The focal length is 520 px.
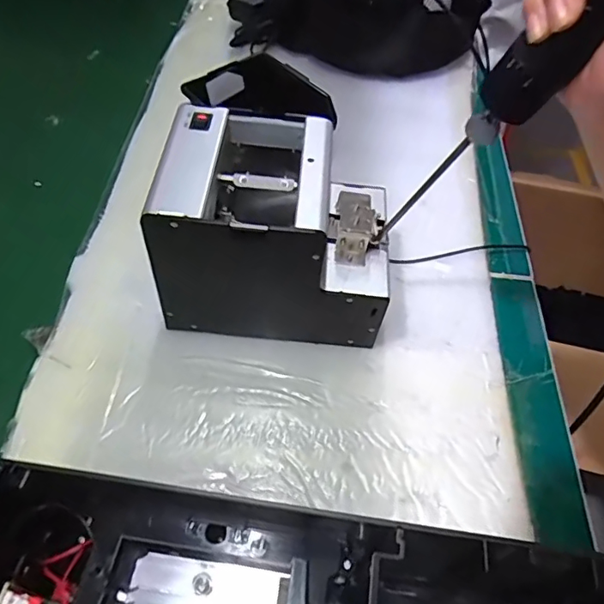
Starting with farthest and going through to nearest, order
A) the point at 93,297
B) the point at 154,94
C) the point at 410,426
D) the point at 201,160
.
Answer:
the point at 154,94 → the point at 93,297 → the point at 410,426 → the point at 201,160

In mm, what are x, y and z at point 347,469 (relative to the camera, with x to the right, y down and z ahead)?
(34, 126, 389)

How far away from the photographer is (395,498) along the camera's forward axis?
378 mm

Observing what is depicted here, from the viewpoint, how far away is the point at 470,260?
0.51 m

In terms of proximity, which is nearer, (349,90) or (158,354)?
(158,354)

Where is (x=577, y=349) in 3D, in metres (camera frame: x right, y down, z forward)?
(0.450, 0.078, 0.846)

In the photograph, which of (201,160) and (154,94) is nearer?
(201,160)

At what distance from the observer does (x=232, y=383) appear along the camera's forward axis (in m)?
0.42

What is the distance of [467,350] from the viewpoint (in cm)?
45.6

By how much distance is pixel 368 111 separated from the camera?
649 millimetres

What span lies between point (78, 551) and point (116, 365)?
0.588ft

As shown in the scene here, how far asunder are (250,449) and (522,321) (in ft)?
0.92

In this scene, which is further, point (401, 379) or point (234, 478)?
point (401, 379)

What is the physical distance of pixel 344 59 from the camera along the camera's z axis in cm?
69.1

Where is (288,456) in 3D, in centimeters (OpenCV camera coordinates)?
(-1.0, 11.7, 39.2)

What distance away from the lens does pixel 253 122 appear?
0.41 metres

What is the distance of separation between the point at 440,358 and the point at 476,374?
1.28 inches

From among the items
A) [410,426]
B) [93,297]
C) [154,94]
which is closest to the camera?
[410,426]

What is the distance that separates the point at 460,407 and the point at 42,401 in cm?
33.4

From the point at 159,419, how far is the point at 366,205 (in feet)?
0.78

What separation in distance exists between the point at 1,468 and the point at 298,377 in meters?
0.23

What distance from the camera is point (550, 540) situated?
374 millimetres

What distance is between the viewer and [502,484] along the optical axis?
38.8 cm
